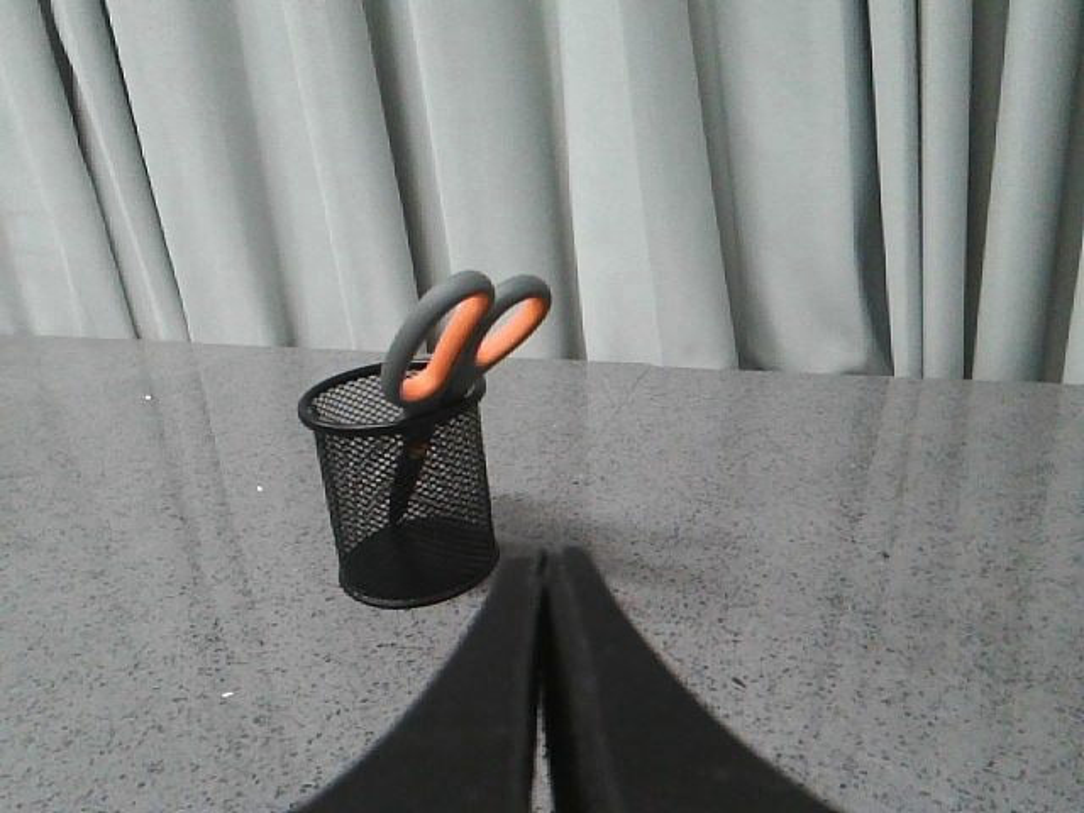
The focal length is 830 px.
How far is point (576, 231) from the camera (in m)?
0.674
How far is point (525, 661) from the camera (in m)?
0.083
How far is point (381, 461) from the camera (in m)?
0.364
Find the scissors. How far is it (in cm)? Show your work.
Location: (468, 348)
Endpoints: (390, 400), (515, 276)
Size in the image = √((515 - 390)² + (400 - 276)²) = 176 px
Actual size ≈ 7.4 cm
Distance = focal length × actual size / size in the image = 830 × 7.4 / 176 = 34.9 cm
